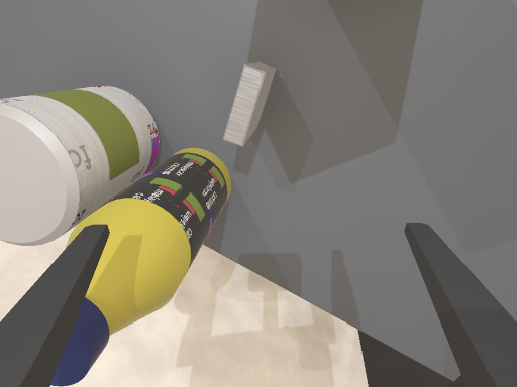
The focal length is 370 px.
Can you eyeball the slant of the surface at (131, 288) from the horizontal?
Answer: Approximately 68°
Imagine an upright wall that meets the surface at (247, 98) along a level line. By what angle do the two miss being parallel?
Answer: Approximately 90°
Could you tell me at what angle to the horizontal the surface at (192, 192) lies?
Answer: Approximately 90°
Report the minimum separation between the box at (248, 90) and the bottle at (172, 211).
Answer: Approximately 33 millimeters
